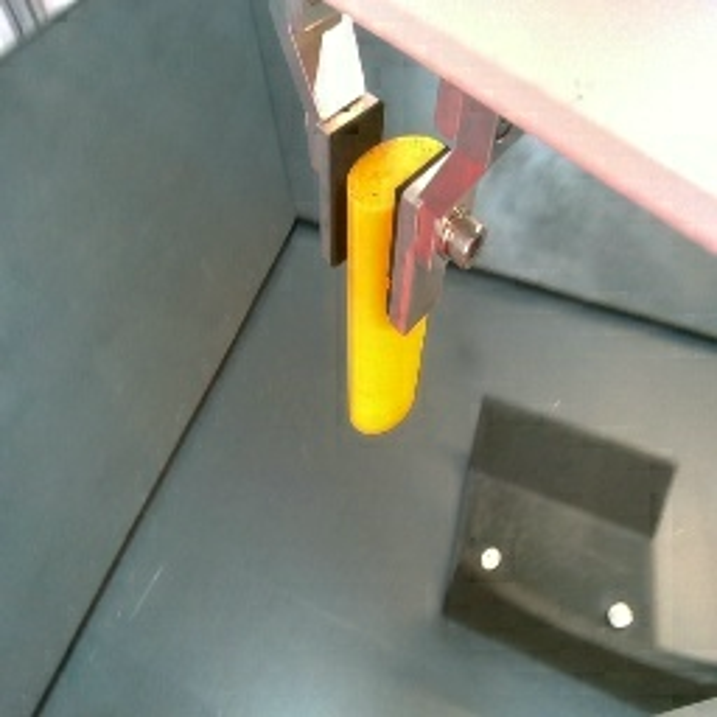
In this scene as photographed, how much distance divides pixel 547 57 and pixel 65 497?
312 millimetres

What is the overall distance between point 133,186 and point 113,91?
2.17 inches

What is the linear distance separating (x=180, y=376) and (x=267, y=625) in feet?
0.502

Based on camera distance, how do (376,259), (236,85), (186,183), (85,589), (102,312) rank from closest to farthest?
1. (376,259)
2. (85,589)
3. (102,312)
4. (186,183)
5. (236,85)

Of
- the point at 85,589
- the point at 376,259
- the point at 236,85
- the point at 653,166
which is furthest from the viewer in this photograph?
the point at 236,85

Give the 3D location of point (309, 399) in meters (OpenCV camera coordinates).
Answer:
(-0.032, 0.022, 0.347)

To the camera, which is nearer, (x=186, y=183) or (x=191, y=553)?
(x=191, y=553)

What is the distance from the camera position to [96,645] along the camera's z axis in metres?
0.271

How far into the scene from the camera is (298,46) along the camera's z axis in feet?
0.384

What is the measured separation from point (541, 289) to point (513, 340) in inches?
2.08

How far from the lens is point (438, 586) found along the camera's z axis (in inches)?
10.93

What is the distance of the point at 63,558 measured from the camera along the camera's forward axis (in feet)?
0.882

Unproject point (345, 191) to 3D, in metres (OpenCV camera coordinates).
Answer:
(-0.001, -0.041, 0.142)

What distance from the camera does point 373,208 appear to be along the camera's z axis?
0.130 m

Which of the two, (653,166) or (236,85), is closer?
(653,166)

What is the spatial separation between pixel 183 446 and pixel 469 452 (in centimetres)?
21.4

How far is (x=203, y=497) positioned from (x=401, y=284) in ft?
0.786

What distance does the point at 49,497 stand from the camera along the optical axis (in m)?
0.269

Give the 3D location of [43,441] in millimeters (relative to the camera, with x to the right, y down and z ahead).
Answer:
(-191, 37, 271)

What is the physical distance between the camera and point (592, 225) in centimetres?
35.9

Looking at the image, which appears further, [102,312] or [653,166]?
[102,312]

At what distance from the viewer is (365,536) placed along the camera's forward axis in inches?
11.61

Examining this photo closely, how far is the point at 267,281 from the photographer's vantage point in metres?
0.410
